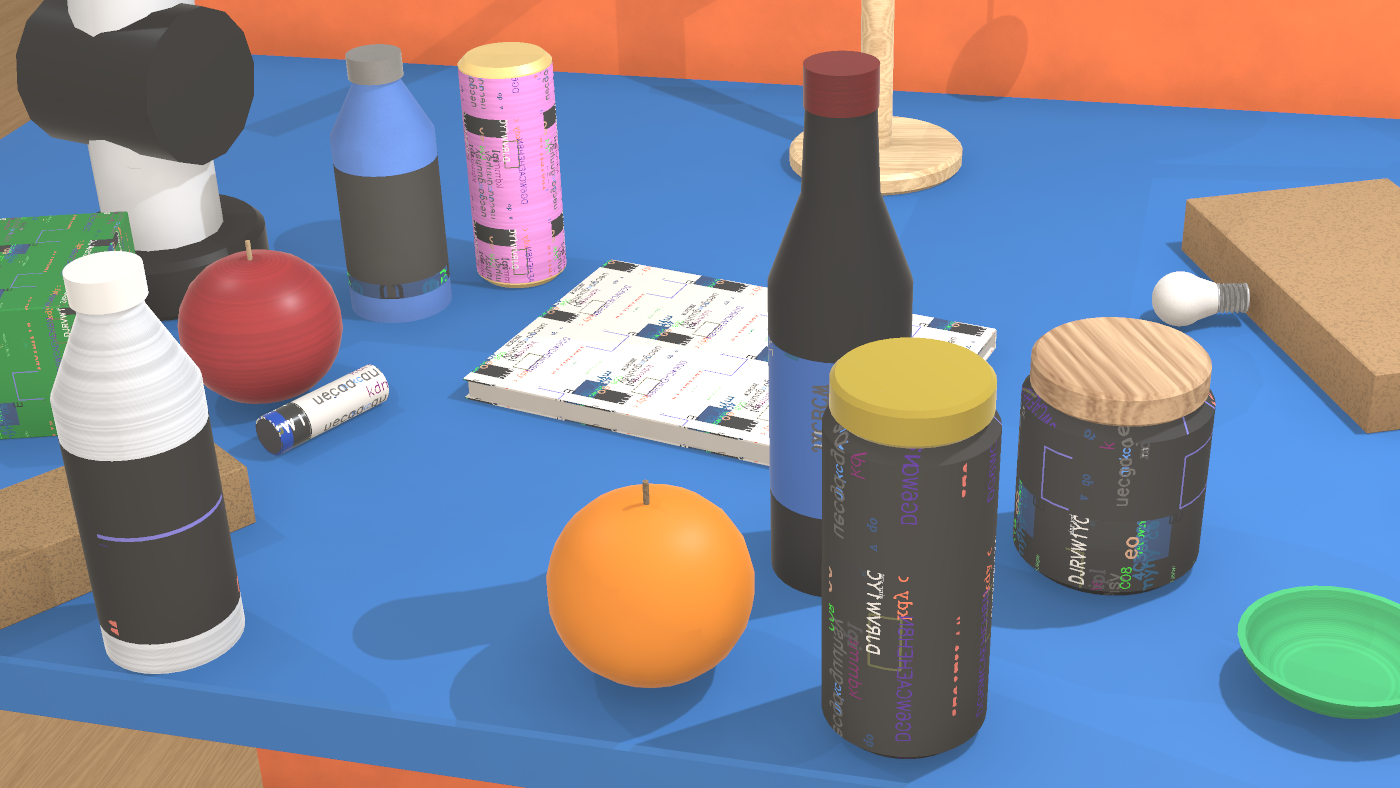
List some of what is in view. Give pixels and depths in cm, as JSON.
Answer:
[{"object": "battery", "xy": [322, 409], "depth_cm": 94.7}, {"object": "box", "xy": [1316, 282], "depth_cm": 100.1}]

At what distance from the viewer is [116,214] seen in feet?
3.378

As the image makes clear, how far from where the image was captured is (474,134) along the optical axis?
3.479 ft

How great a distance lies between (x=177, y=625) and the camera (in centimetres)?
77.5

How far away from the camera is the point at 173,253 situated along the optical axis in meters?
1.075

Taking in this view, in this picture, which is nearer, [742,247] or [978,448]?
[978,448]

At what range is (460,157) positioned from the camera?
1288 mm

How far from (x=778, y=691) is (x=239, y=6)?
0.921m

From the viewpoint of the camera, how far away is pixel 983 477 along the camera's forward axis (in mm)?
667

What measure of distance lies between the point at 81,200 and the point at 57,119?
0.648 ft

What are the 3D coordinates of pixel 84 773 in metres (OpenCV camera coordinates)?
(-0.626, 0.386, 1.922)

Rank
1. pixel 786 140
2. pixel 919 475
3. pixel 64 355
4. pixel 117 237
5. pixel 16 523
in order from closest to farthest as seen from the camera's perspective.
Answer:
pixel 919 475 → pixel 64 355 → pixel 16 523 → pixel 117 237 → pixel 786 140

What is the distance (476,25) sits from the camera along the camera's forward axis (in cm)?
143.7

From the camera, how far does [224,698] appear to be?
77.6 cm

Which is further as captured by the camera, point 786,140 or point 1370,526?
point 786,140

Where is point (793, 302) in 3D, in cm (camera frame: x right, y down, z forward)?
(3.8, -3.7, 75.8)

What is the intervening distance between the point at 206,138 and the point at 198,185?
35 mm

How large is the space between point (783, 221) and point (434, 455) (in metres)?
0.333
